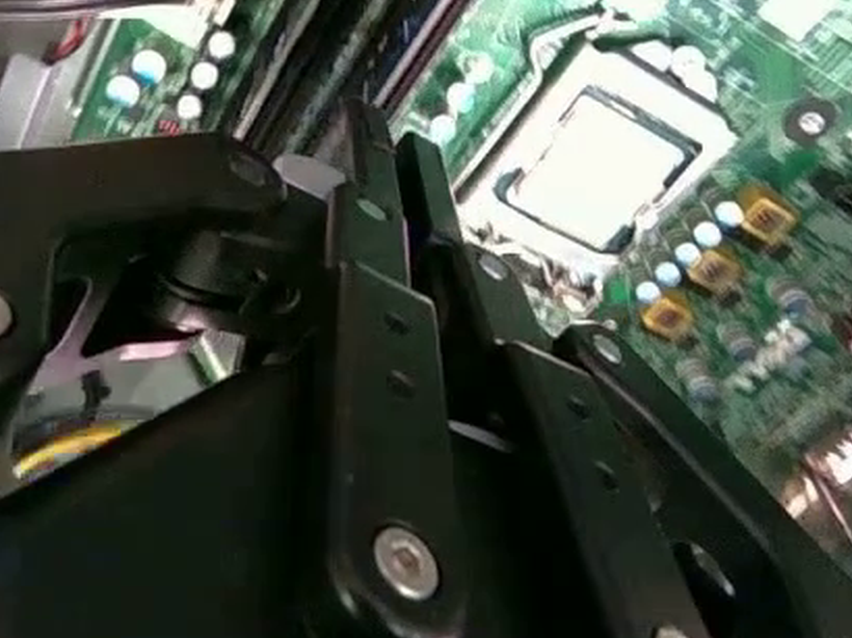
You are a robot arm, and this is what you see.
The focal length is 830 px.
Not the length, the width: how wide is the processor socket? (in meters) No need to be exact.
=> 0.06 m
